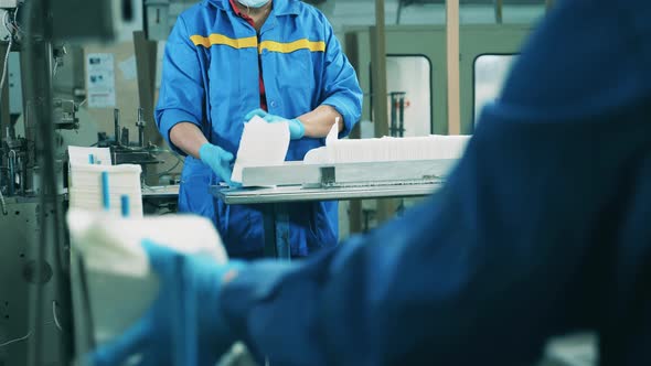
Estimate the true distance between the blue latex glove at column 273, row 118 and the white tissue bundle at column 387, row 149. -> 1.2 feet
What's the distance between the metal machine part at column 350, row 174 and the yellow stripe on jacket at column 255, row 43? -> 2.0 feet
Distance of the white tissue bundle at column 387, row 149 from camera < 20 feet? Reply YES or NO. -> YES
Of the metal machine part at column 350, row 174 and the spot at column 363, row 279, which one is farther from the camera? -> The metal machine part at column 350, row 174
